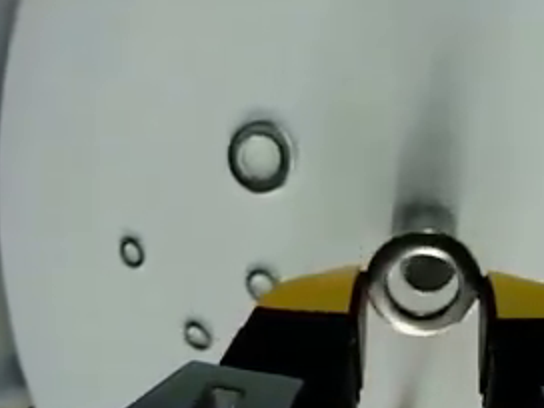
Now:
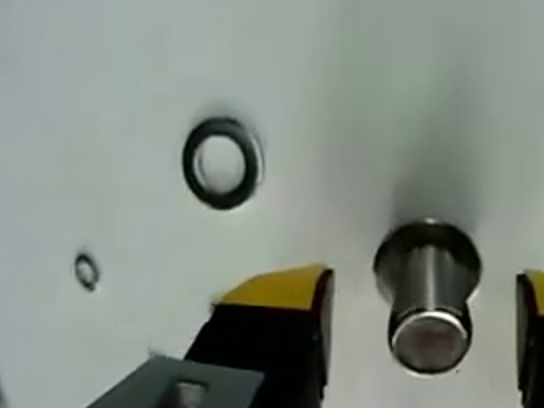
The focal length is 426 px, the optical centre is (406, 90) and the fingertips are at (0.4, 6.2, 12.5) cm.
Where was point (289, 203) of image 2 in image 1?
[316, 186]
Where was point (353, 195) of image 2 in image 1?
[367, 179]
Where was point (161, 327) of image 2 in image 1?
[200, 296]
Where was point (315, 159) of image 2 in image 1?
[336, 151]
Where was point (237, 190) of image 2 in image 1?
[274, 177]
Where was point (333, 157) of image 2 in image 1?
[350, 150]
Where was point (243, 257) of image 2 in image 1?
[277, 233]
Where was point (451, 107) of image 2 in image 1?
[442, 111]
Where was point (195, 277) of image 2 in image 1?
[234, 250]
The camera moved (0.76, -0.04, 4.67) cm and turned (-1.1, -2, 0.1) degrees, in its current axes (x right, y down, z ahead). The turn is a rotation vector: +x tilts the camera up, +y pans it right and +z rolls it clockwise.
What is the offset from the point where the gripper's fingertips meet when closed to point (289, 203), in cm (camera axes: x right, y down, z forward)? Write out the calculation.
In image 1: (316, 186)
Lens distortion: small
With the camera's turn undone = (316, 186) rotated by (1.1, 2, -0.1) degrees = (332, 177)
Disparity in x = 332 - 289 = 43 px
Pixels from centre = 332 - 406 = -74 px
Depth = (focal length × move right - pixels from centre × move ahead) / disparity = (426 × 0.76 - (-74) × 4.67) / 43 = (323.76 - (-345.58)) / 43 = 669.34 / 43 = 15.6 cm
Right of the camera ≈ -4.5 cm
Down from the camera ≈ 4.3 cm
From the fingertips = (right, down, depth) - fingertips = (-4.5, 4.3, 15.6) - (0.4, 6.2, 12.5) = (-4.9, -1.9, 3.1) cm
Is that point where the fingertips would close? no
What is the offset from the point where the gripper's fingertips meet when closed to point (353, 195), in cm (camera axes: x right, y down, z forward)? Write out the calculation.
In image 1: (367, 179)
Lens distortion: small
With the camera's turn undone = (367, 179) rotated by (1.1, 2, -0.1) degrees = (382, 170)
Disparity in x = 382 - 353 = 29 px
Pixels from centre = 382 - 406 = -24 px
Depth = (focal length × move right - pixels from centre × move ahead) / disparity = (426 × 0.76 - (-24) × 4.67) / 29 = (323.76 - (-112.08)) / 29 = 435.84 / 29 = 15.0 cm
Right of the camera = (x - centre x) × depth / focal length = (353 - 406) × 15.0 / 426 = -1.9 cm
Down from the camera = (y - centre y) × depth / focal length = (195 - 90) × 15.0 / 426 = 3.7 cm
From the fingertips = (right, down, depth) - fingertips = (-1.9, 3.7, 15.0) - (0.4, 6.2, 12.5) = (-2.3, -2.5, 2.5) cm
Is that point where the fingertips would close? no
